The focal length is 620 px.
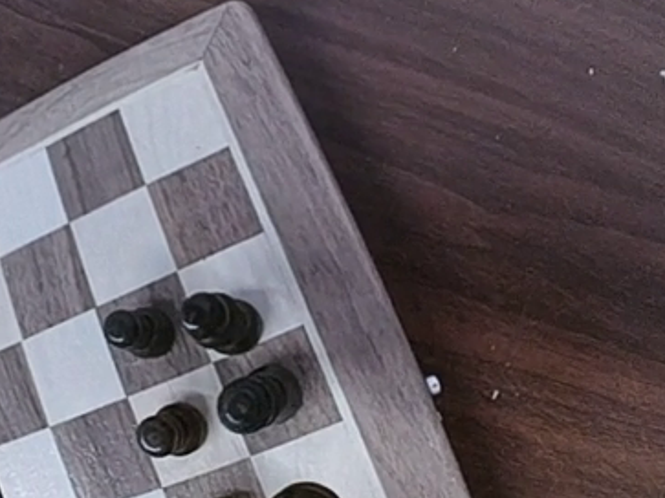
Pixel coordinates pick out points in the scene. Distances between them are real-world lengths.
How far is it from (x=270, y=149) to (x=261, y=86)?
2.2 cm

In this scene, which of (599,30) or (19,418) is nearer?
(19,418)

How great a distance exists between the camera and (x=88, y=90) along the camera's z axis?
201 mm

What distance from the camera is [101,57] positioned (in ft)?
0.759

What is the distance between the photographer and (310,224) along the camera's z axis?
0.616 ft

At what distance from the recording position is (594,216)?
206 millimetres

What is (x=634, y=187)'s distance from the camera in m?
0.207

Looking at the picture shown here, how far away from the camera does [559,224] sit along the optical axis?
8.14 inches

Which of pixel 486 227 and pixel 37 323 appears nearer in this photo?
pixel 37 323

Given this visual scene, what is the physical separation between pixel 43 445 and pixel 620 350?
196 mm

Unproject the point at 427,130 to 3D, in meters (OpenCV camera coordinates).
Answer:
(0.034, -0.041, 0.215)

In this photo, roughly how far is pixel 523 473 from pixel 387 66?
0.149 metres

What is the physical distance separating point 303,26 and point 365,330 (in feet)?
0.389

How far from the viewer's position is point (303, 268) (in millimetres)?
186

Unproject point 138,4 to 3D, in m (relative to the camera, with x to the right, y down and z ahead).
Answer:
(-0.078, -0.101, 0.234)

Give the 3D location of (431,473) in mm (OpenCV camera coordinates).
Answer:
(30, 65, 173)

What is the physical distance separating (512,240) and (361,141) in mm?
62

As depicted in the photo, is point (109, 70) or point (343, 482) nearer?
point (343, 482)

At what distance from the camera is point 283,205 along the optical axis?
189 millimetres

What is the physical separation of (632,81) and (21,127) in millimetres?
228

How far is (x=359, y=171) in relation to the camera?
0.215 meters

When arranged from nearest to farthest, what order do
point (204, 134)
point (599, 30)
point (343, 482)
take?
1. point (343, 482)
2. point (204, 134)
3. point (599, 30)

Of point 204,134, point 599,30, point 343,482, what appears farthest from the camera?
point 599,30
